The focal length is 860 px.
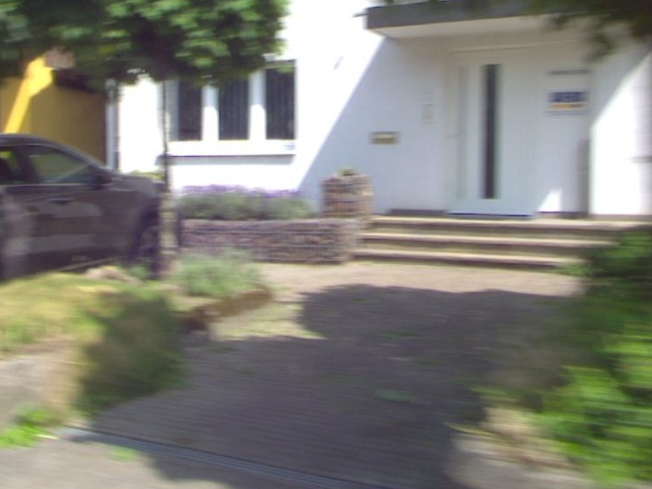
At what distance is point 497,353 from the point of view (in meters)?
6.37

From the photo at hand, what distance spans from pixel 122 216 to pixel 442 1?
5.46 meters

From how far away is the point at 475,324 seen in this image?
7171 mm

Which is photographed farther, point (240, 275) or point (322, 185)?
point (322, 185)

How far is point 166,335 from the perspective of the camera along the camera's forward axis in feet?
19.1

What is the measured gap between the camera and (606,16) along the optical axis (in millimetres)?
5699

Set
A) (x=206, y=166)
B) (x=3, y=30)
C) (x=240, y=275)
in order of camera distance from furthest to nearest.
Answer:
(x=206, y=166) > (x=240, y=275) > (x=3, y=30)

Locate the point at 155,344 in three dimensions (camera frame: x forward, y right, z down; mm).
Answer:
(5657, -1131, 641)

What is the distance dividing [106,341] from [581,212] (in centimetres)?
697

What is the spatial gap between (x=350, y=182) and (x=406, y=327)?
11.7 ft

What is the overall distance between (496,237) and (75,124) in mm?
10902

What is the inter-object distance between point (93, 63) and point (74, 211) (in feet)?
10.3

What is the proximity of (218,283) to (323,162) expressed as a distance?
15.5 ft

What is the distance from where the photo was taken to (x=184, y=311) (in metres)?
6.63

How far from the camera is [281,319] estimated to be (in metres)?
7.34

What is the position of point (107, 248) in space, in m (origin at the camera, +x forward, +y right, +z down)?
(8.60, -2.23, 0.04)

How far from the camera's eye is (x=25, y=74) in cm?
563

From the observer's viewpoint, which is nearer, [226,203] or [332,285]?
[332,285]

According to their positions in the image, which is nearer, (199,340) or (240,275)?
(199,340)

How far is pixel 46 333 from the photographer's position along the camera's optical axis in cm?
538

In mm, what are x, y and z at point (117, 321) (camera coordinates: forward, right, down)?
(5569, -1372, 482)

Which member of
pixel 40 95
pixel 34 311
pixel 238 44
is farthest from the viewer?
pixel 40 95

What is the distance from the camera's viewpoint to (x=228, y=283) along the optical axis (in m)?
7.24
